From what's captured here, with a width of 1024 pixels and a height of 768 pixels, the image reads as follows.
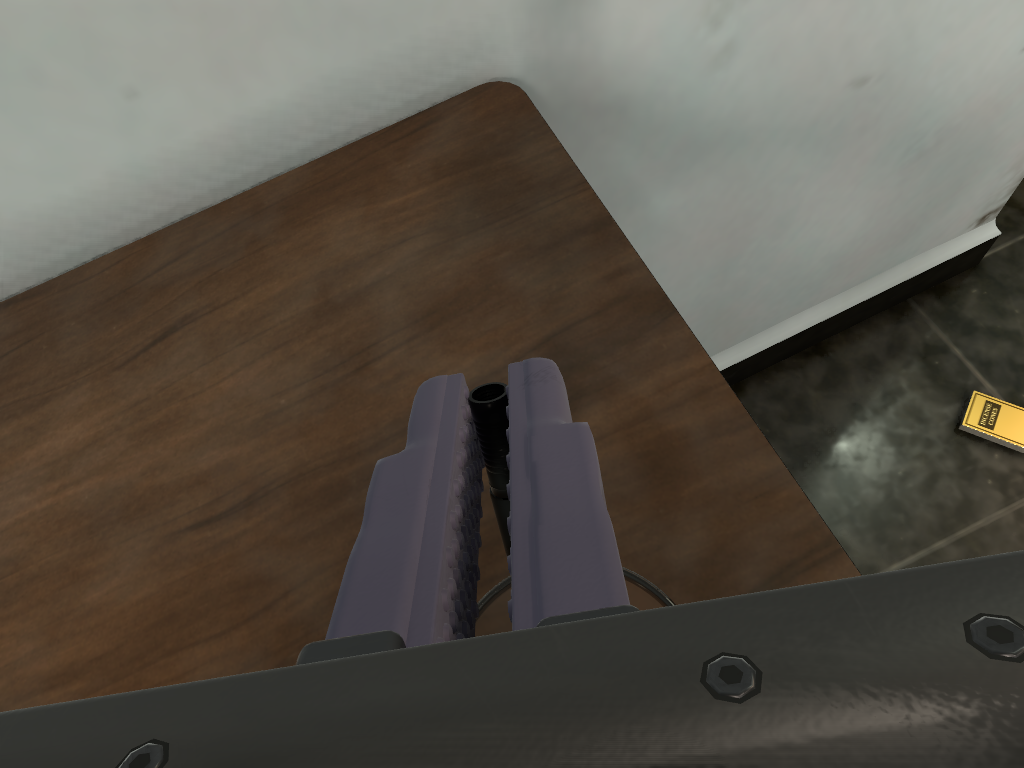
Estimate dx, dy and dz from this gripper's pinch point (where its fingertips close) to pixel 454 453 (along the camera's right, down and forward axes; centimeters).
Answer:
(-0.6, 0.7, -3.2)

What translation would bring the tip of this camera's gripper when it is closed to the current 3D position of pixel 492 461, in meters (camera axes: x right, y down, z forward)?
(-0.001, 0.011, -0.004)

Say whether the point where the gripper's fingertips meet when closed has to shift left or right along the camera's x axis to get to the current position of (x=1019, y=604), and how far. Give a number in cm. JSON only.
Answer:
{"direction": "right", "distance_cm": 4.5}

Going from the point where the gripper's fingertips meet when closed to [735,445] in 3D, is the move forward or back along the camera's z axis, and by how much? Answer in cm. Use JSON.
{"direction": "forward", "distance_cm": 17.0}

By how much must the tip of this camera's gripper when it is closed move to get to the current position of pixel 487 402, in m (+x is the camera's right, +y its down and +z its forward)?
(-0.001, -0.001, -0.011)

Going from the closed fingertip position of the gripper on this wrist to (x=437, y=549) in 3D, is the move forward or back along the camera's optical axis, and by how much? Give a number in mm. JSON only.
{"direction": "back", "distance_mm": 54}

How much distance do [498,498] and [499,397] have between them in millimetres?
25

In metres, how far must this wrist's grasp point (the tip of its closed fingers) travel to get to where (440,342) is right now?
0.224

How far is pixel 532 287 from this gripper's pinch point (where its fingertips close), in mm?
234

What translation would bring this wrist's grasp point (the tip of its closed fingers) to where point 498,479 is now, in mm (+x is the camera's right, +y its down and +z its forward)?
(1, 15, -3)

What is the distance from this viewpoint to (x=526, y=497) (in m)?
0.105

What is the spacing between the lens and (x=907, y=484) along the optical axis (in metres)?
1.026

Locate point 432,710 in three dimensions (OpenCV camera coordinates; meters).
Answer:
(-0.007, 0.028, 0.059)

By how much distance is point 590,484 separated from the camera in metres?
0.104

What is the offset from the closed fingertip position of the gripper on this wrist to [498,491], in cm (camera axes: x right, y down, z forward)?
(0.1, 1.8, -0.1)

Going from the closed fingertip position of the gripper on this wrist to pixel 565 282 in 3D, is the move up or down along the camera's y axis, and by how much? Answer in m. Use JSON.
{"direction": "up", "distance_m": 0.060}

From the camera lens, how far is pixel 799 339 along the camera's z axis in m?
1.096

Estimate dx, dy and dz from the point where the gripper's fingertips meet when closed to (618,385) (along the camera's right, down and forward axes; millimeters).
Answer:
(56, -4, 193)
